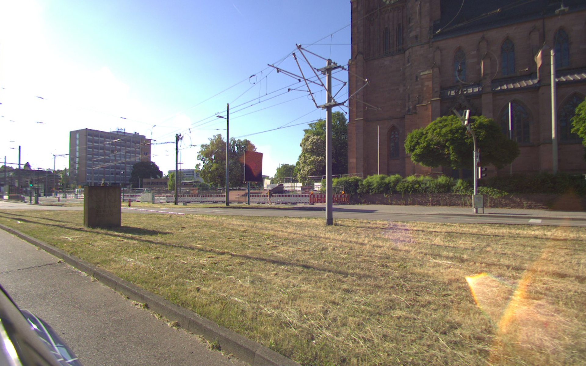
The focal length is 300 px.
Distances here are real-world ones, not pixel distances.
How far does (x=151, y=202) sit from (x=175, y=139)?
9275mm

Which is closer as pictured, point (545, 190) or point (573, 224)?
point (573, 224)

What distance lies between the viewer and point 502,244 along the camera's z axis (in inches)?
316

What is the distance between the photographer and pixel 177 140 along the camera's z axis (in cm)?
3671

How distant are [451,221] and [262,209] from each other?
17.3 meters

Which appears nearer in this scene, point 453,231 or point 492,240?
point 492,240

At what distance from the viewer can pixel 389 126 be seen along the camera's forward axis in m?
43.9

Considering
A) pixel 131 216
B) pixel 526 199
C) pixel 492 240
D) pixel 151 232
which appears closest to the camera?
pixel 492 240

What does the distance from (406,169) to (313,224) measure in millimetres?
30419

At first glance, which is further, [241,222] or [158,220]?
[158,220]

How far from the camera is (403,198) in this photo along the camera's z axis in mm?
29027

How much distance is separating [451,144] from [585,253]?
18396mm

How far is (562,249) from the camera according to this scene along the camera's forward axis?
24.2ft

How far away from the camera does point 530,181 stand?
2301 cm

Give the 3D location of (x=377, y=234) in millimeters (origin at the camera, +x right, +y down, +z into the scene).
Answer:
(3145, 1803, 10793)

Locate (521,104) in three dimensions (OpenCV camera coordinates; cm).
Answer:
(2458, -793, 3211)

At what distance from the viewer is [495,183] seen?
969 inches

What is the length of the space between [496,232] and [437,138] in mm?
15651

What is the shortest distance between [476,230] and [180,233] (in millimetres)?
11305

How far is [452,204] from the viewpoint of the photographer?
86.1ft

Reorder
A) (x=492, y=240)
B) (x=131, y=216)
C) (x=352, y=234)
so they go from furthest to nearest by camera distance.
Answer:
1. (x=131, y=216)
2. (x=352, y=234)
3. (x=492, y=240)

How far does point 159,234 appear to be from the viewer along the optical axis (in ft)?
35.7

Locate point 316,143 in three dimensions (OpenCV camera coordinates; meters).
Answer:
(5.64, -7.33, 60.06)
